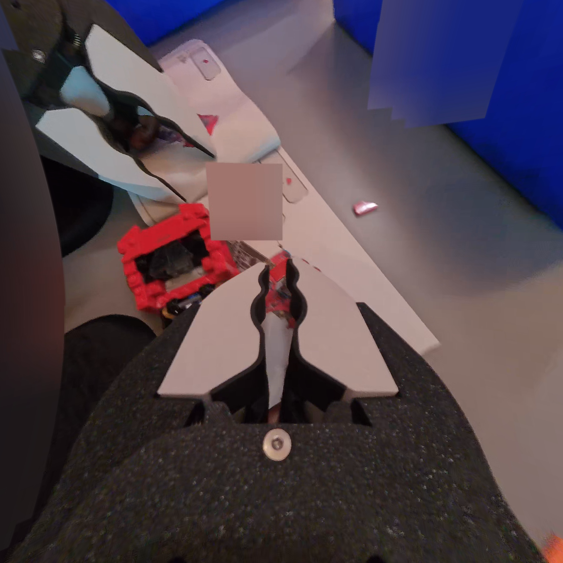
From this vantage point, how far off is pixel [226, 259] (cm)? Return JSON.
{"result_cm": 15.2}
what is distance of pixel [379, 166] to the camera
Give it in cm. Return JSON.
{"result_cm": 17.3}
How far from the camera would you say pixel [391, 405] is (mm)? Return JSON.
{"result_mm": 60}
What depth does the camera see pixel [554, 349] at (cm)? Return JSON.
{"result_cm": 12.4}
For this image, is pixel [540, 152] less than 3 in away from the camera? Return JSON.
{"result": false}
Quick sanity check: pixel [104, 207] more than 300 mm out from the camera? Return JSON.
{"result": false}
